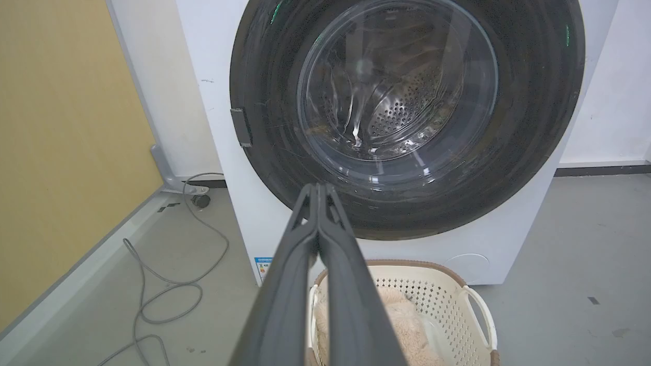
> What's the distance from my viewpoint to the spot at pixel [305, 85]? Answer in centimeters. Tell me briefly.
The spot at pixel [305, 85] has a depth from the camera of 41.1 centimeters.
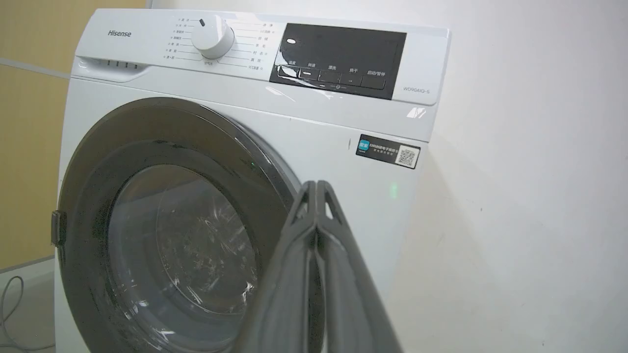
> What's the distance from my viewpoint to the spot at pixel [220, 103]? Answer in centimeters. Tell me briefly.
The spot at pixel [220, 103] has a depth from the camera of 34.9 centimeters.
